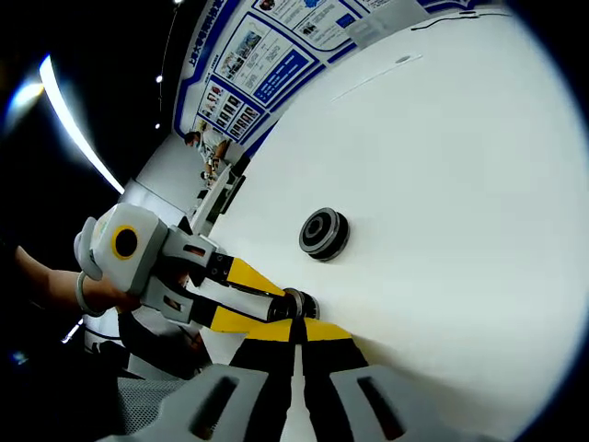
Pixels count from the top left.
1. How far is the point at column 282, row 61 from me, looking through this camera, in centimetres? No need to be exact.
164
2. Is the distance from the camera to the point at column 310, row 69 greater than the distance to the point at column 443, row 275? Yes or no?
Yes
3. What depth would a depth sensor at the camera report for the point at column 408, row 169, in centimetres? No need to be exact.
13
